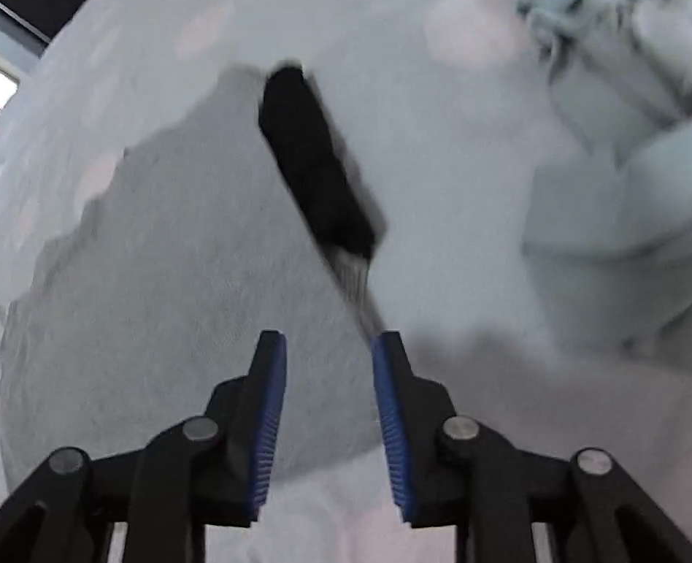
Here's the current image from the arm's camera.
How far does pixel (140,263) lie from the point of view of this shot?
a: 293 mm
b: 643 mm

a: 293 mm

How far is pixel (471,186) from where the picture was taken?
a: 1154 mm
b: 636 mm
c: 193 mm
d: 350 mm

c: 193 mm

Next, the distance between pixel (471,186) and pixel (388,283).
a: 58 mm
b: 113 mm

a: 58 mm

Please report the distance between the lens and pixel (388,283).
a: 107 mm
b: 200 mm

b: 200 mm

Estimate how far from the lens pixel (91,82) is.
a: 813 mm
b: 473 mm

b: 473 mm

How far away does pixel (368,453) sit from the point where this was shot?
a: 111 mm
b: 182 mm

b: 182 mm

which is nearer, pixel (259,482) or pixel (356,364)
a: pixel (259,482)
b: pixel (356,364)

a: pixel (259,482)

need distance pixel (259,482) to pixel (356,364)
a: 123 mm
b: 215 mm

a: 123 mm

